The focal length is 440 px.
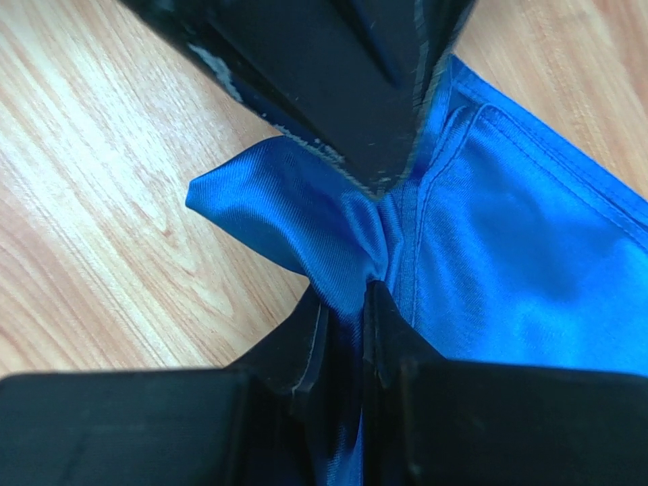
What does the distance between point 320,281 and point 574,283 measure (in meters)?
0.112

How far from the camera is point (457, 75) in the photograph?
5.99 inches

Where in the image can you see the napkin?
(546, 273)

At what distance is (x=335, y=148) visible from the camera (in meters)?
0.095

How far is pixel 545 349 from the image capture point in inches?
6.76

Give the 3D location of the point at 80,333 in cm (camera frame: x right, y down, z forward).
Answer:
(-8.2, 3.0, 14.9)

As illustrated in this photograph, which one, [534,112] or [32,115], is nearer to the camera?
[32,115]

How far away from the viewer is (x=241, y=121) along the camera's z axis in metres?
0.147

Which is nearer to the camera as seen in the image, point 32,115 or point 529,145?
point 32,115

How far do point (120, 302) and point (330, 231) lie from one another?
0.247 feet

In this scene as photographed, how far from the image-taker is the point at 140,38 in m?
0.139

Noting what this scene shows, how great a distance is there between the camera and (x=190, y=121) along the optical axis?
14.4 cm

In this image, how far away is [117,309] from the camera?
0.150 metres

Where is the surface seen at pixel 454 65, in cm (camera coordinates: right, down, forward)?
(4.6, -6.3, 15.1)

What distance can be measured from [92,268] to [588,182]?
0.603ft

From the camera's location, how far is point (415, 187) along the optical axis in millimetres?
157

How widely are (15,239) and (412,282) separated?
13.3 centimetres
